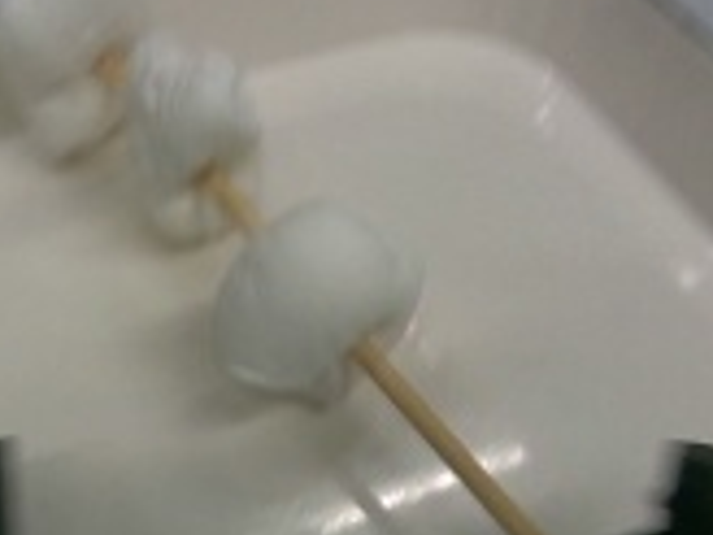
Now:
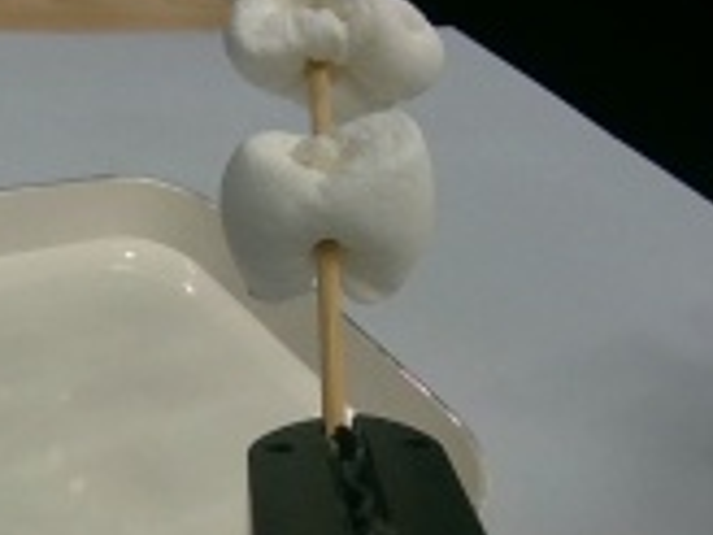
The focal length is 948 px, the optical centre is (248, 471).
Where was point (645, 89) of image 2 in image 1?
out of view
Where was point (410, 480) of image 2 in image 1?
on the gripper
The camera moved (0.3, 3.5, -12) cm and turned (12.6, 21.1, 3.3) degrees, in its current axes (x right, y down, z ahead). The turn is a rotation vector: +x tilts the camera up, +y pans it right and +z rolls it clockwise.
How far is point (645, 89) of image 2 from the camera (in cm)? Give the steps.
Same point in image 1: out of view, so can't triangulate
Depth ≈ 85.2 cm
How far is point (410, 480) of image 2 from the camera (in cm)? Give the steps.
Same point in image 1: it moves with the camera, so can't triangulate
Depth ≈ 9.3 cm
